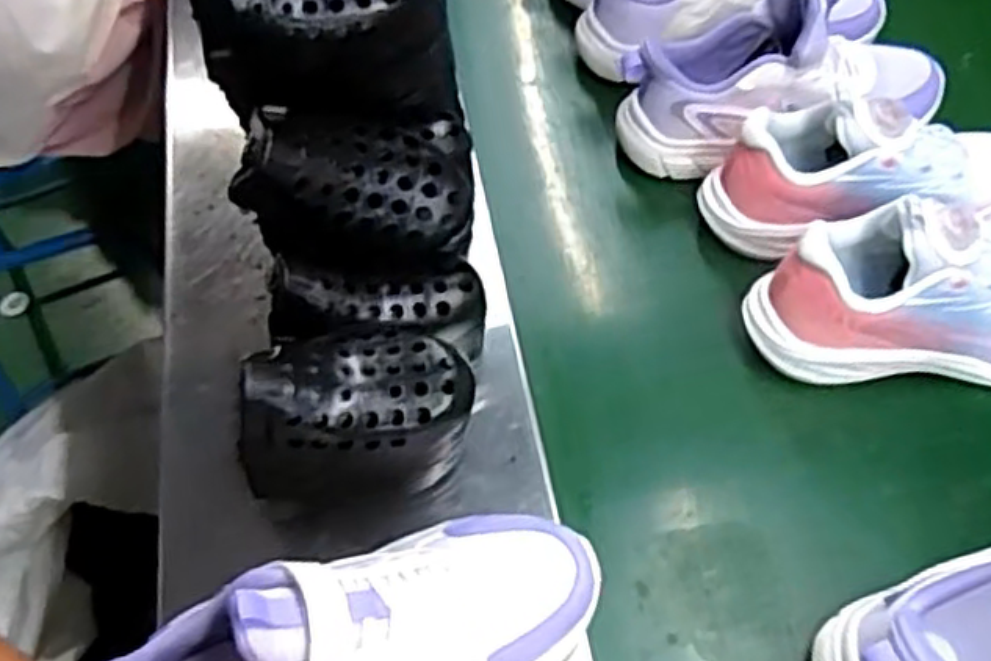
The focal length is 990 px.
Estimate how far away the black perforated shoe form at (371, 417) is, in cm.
54.5
